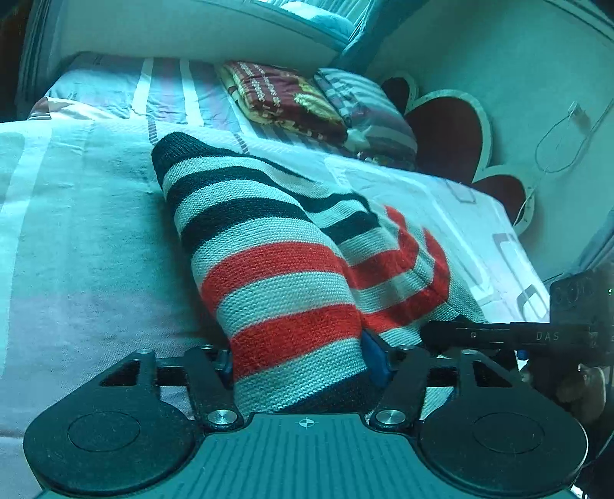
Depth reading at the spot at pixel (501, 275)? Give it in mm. 491 mm
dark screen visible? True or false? False
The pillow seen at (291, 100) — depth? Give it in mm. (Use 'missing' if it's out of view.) 1071 mm
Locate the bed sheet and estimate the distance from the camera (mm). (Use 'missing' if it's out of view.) (76, 238), 143 mm
